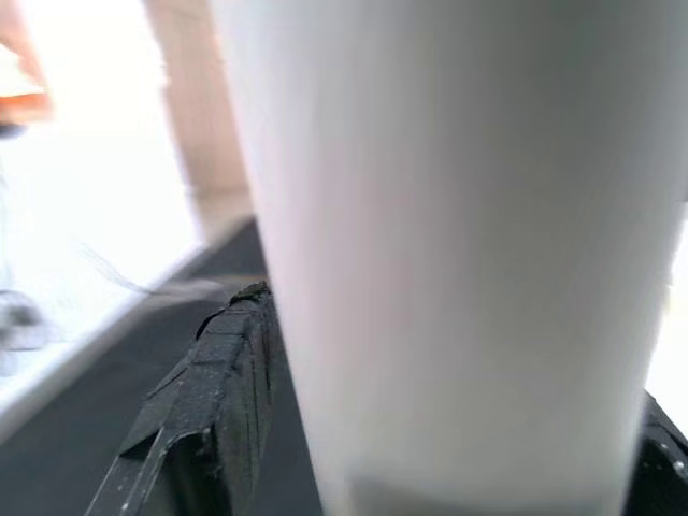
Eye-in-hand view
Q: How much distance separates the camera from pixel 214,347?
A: 2.8 in
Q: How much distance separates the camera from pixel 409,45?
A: 1.6 in
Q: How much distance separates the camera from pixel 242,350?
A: 2.7 in
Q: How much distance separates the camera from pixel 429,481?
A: 2.3 in
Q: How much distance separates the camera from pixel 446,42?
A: 1.5 in
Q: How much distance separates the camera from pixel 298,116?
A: 1.8 in
